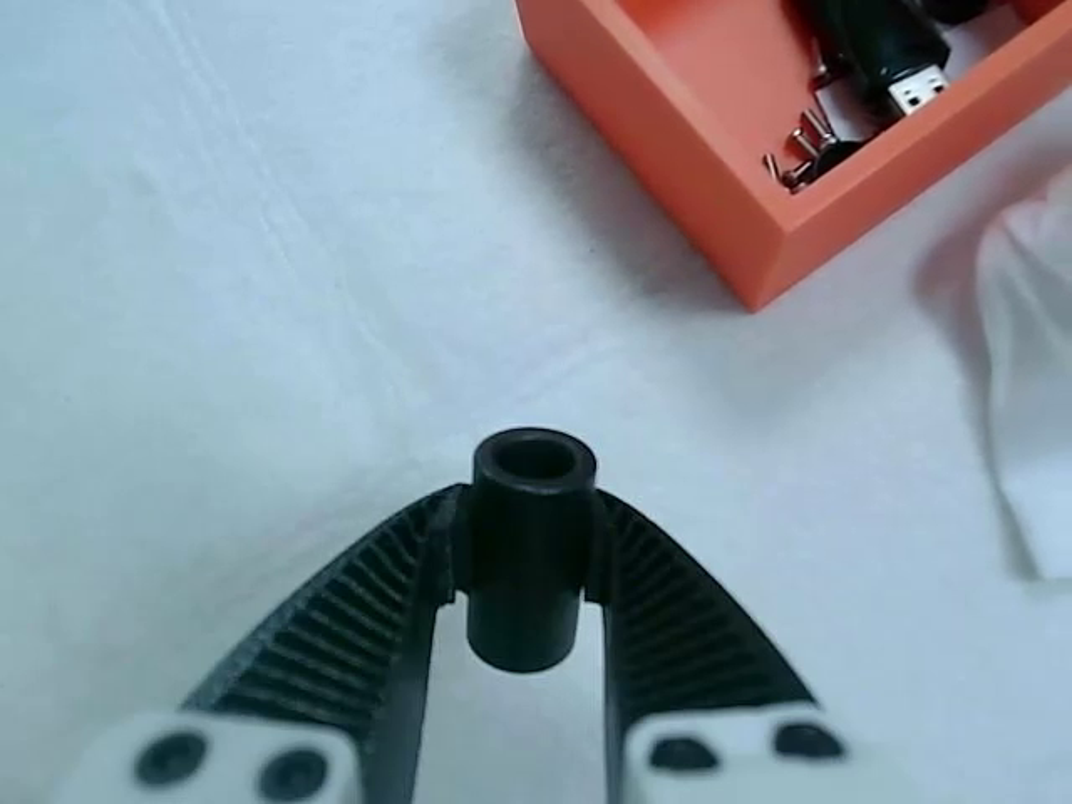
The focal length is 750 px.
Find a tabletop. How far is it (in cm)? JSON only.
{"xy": [252, 252], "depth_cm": 21.3}
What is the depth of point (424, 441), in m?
0.195
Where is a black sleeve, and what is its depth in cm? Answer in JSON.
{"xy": [533, 587], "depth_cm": 12.5}
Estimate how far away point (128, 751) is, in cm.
7.3
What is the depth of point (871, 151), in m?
0.143
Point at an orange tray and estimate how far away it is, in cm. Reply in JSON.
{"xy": [647, 159], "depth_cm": 18.5}
